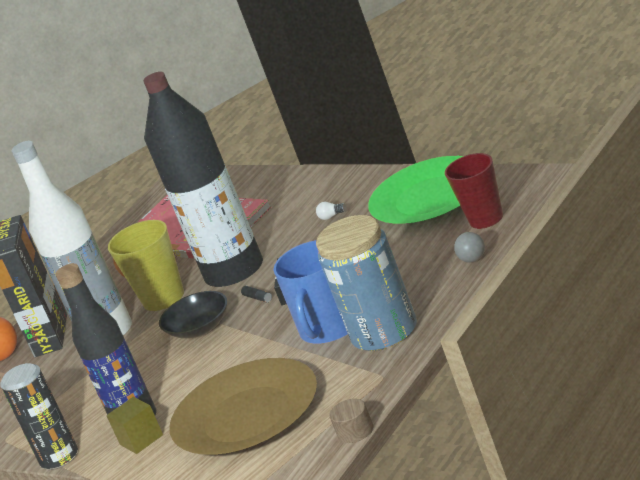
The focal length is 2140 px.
**i need the depth for the cup located at 148,263**
around 2.92m

**Where along the depth axis is the bottle located at 66,236, counting from the camera?**
around 2.85m

**Find the depth of the can located at 39,416.**
around 2.66m

**What's the range from the camera to the plate located at 242,406?**
around 2.67m

**What distance is point 364,347 from the camera at?**
around 2.69m

**I'm checking: point 230,321 further than 4.7m from the camera? (Y/N)**
N

**Taking depth into account, what's the distance between the bottle located at 66,236 and the cup located at 148,263?**
around 0.13m

